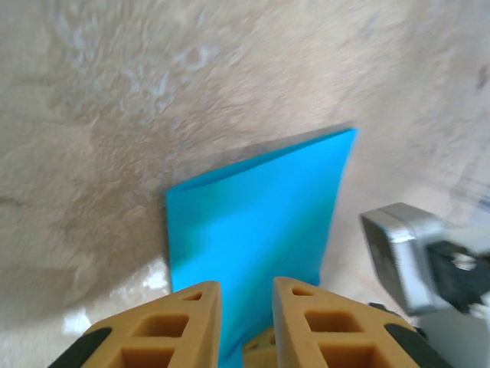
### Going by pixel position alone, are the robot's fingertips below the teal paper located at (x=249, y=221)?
yes

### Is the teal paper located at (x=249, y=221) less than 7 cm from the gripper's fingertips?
yes

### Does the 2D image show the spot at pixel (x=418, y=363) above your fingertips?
no

